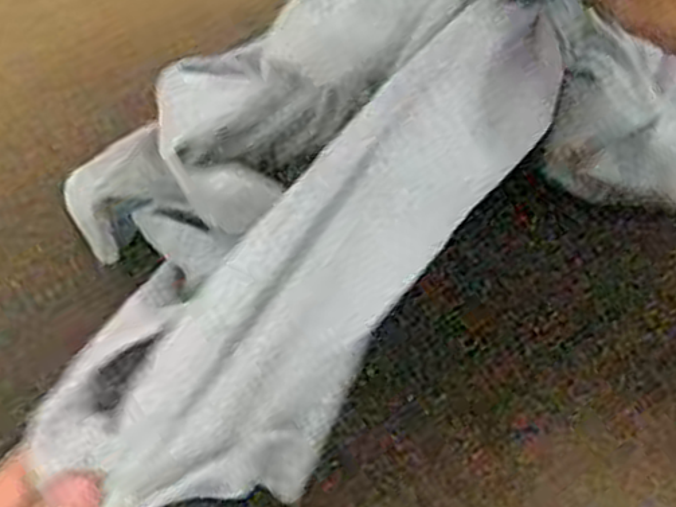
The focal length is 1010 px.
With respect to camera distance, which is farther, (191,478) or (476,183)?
(476,183)

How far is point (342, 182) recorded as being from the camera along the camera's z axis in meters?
0.436

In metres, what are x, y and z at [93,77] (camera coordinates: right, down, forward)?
(-0.233, -0.176, 1.048)

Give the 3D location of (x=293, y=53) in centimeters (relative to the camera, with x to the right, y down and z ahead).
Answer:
(-2.0, -9.9, 50.5)

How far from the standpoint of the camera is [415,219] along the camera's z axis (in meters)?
0.431

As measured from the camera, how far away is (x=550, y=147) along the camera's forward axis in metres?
0.516

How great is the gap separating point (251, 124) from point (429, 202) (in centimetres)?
12.4

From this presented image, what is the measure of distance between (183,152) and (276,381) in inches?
6.00

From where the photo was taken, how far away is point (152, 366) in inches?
15.90

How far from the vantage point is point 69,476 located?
1.244ft

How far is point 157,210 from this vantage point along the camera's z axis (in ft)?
1.818

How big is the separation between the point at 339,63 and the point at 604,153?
14.2 cm

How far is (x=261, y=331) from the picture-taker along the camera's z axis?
416 mm

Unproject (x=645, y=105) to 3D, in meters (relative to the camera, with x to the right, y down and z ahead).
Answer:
(0.157, -0.076, 0.495)

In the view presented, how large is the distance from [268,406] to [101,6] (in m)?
0.715

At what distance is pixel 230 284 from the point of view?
1.375ft

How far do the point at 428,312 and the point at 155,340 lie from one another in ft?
0.841

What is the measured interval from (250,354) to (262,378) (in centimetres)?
1.1

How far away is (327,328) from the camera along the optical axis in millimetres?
422
